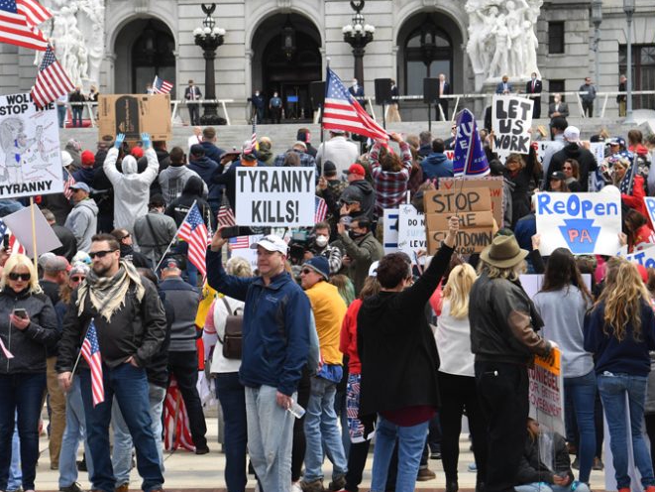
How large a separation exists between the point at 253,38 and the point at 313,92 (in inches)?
683

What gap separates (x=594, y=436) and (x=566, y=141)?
29.5ft

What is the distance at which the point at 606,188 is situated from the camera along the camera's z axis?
14.1m

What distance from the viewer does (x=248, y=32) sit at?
140 feet

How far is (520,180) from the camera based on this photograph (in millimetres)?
18267

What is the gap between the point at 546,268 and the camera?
11.5m

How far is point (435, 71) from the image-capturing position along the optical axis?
4423 centimetres

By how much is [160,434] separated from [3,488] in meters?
1.63

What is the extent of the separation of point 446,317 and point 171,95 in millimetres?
32524

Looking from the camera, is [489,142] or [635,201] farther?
[489,142]

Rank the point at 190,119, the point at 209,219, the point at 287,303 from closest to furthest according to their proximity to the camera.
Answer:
1. the point at 287,303
2. the point at 209,219
3. the point at 190,119

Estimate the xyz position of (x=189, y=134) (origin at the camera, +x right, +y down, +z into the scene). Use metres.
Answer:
(-3.11, -2.52, 35.31)

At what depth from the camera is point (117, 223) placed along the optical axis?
1958 centimetres

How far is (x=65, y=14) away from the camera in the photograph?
41353 millimetres

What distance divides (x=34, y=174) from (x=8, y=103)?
692 millimetres

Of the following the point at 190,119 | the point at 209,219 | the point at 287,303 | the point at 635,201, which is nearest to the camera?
the point at 287,303

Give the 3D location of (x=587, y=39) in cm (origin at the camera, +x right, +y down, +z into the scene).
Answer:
(745, -593, 4515)

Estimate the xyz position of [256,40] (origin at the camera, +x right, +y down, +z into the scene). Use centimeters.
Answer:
(-205, -591, 4498)

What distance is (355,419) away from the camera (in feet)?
37.1

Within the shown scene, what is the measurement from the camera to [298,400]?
1133cm

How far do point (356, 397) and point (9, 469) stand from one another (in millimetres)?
2578

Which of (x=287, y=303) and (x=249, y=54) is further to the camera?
(x=249, y=54)

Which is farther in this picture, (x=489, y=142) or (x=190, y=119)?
(x=190, y=119)
